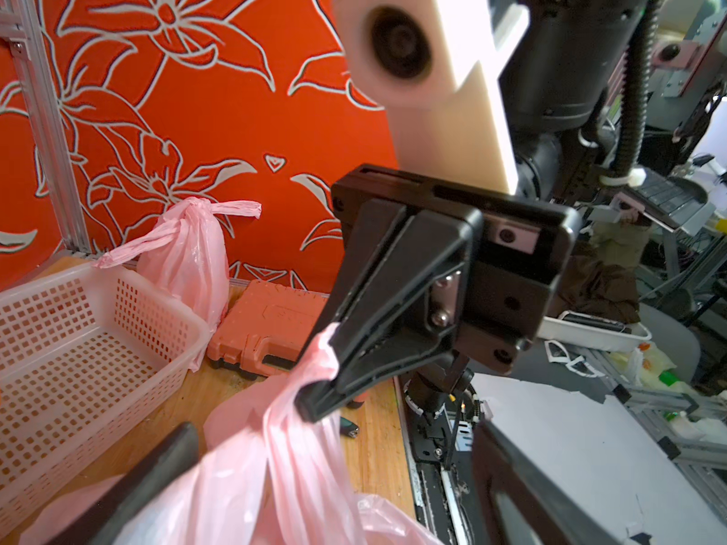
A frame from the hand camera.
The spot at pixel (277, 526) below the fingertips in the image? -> Yes.
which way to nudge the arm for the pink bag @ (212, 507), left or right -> Left.
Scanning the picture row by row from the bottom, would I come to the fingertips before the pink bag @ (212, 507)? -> No.
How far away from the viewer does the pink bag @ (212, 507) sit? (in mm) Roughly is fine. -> Around 76 mm.
